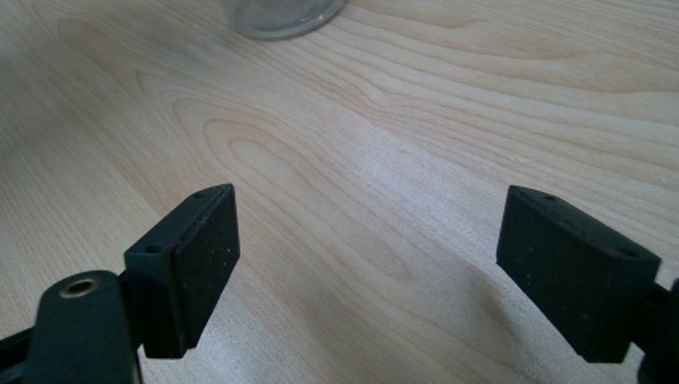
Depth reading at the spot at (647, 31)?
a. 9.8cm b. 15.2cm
b. 15.2cm

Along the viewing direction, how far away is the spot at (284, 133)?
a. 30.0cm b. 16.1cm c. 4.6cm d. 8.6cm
b. 16.1cm

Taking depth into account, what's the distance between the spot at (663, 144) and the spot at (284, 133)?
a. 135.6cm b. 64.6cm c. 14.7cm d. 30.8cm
c. 14.7cm

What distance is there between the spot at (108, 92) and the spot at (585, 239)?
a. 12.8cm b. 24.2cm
b. 24.2cm

